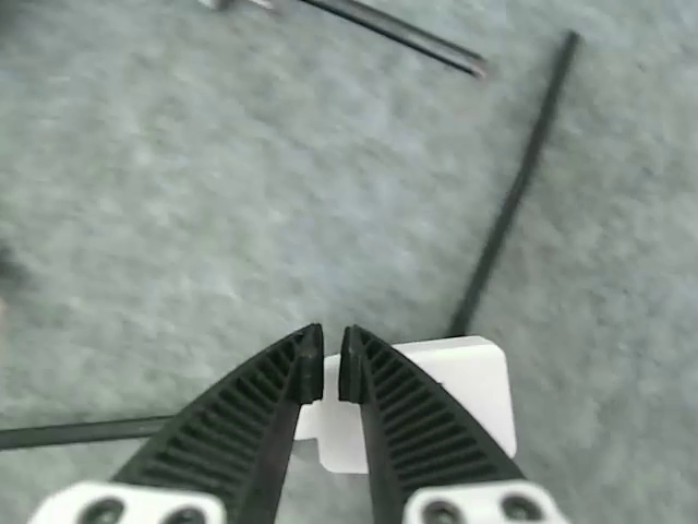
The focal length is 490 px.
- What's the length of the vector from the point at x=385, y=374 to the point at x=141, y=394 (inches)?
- ~3.1 inches.
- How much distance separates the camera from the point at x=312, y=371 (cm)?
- ~11.8 centimeters.
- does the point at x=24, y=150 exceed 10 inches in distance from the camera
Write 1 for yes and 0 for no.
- 0
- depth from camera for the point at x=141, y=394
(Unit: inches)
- ~5.8 inches.
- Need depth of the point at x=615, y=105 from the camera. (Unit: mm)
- ~163 millimeters.
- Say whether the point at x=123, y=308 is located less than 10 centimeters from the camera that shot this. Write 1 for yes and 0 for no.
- 0
